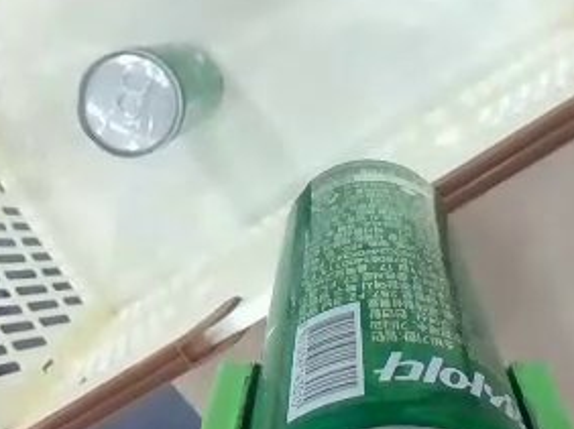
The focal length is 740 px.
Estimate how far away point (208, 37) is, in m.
0.45
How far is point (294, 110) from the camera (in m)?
0.46
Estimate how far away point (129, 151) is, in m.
0.34
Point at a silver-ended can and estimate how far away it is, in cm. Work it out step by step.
Location: (143, 98)
Edges: (126, 50), (171, 139)
Size in the image = sqrt((171 - 126)^2 + (139 - 50)^2) = 100 px
Physical size ≈ 4.7 cm
Distance from the camera = focal length * physical size / size in the image = 740 * 4.7 / 100 = 34.8 cm
